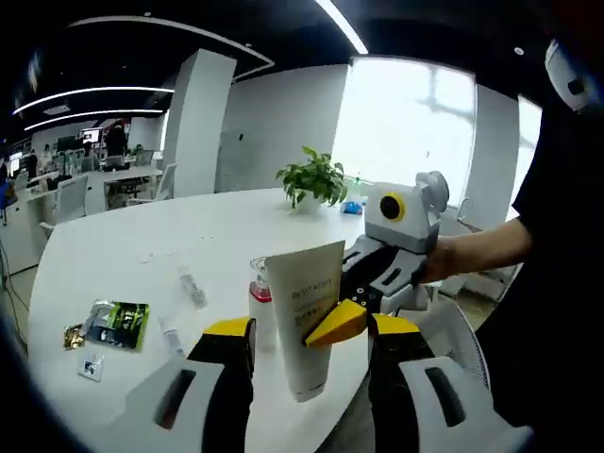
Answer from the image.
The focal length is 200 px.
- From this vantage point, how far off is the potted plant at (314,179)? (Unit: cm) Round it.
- 99 centimeters.
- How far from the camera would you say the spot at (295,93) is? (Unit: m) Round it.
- 2.60 meters.
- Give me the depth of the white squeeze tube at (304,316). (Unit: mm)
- 125 millimeters.
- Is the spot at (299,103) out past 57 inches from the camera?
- Yes.
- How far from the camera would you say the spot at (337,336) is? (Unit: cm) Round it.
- 13 centimeters.
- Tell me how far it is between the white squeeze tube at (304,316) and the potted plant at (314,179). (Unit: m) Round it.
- 0.92 meters.
